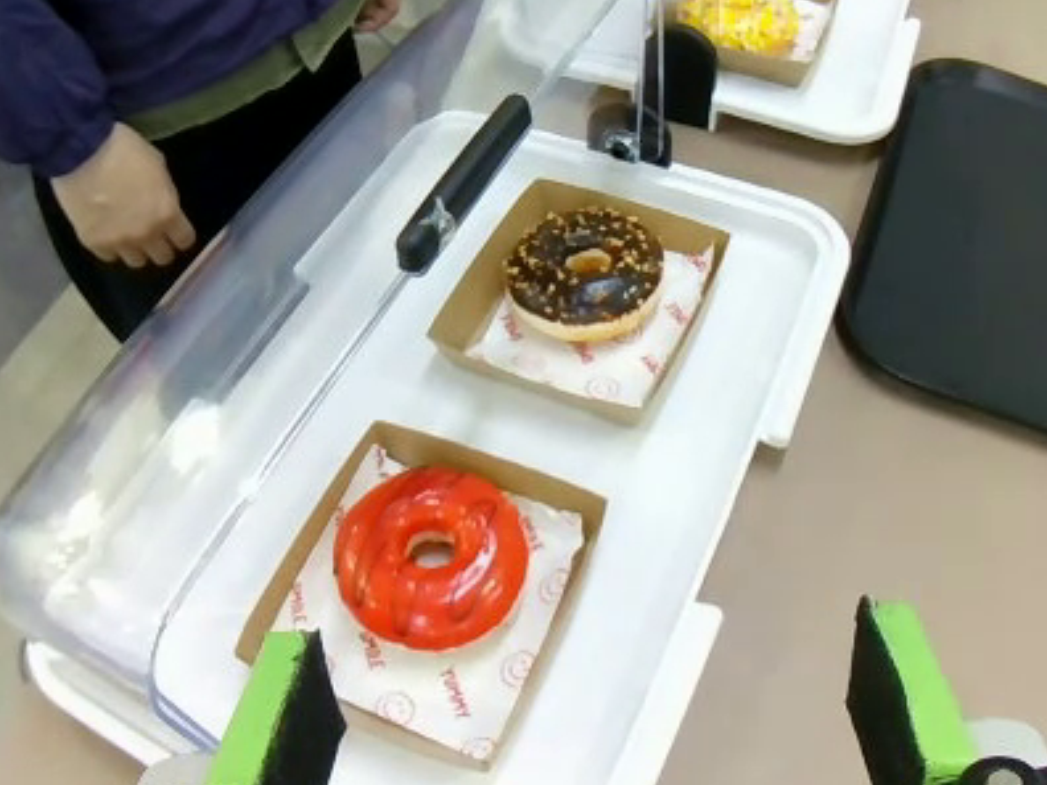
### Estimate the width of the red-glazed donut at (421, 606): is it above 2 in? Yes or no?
Yes

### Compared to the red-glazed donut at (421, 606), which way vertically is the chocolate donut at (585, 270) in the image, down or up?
Up

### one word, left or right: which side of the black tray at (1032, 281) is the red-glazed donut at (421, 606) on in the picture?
Left

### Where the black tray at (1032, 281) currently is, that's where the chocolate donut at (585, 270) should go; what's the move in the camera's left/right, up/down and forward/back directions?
Right: 11.7 in; down: 0.0 in; forward: 0.5 in

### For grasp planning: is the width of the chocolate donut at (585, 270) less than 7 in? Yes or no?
Yes

